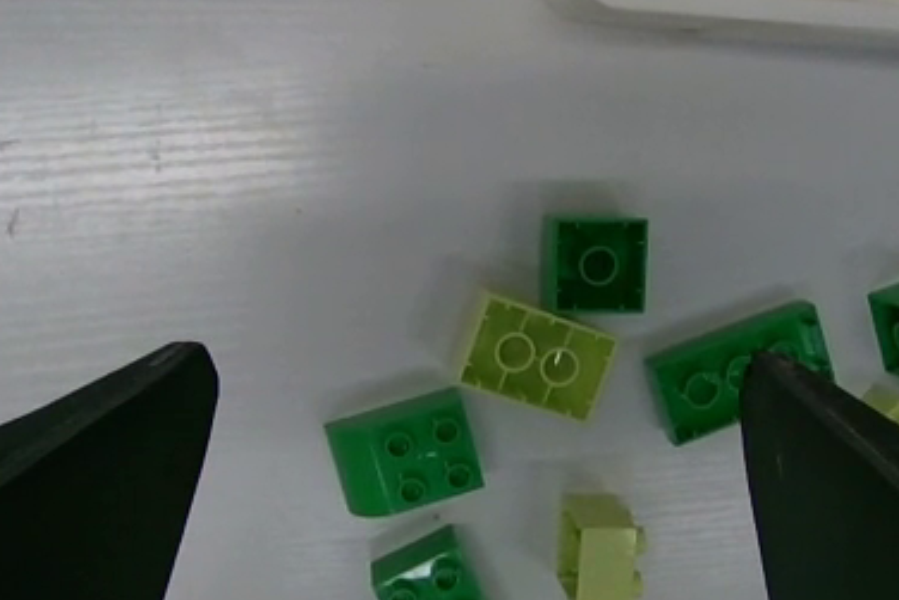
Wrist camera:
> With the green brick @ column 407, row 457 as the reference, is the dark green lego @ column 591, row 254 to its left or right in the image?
right
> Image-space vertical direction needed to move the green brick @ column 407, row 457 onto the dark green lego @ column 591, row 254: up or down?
up
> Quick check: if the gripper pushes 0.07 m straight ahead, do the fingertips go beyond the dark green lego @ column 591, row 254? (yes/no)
no
